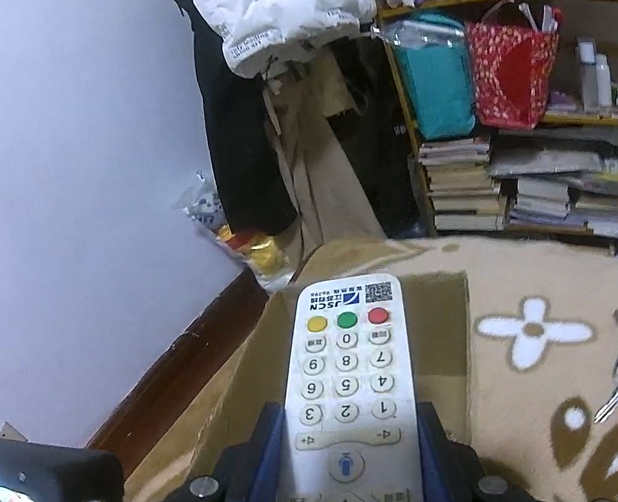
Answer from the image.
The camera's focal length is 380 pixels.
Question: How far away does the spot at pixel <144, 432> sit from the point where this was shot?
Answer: Approximately 38.8in.

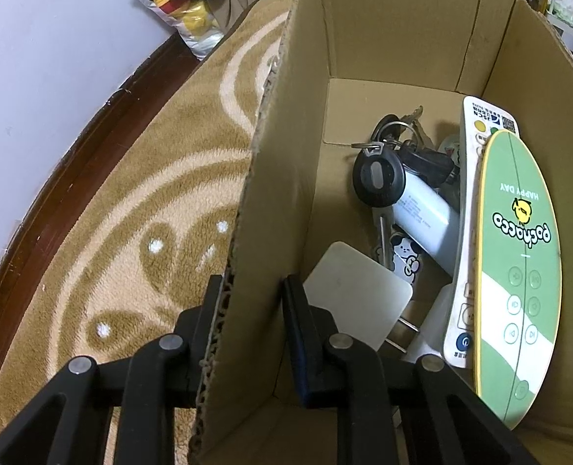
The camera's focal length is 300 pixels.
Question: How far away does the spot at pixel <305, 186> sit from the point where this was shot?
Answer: Approximately 6.1in.

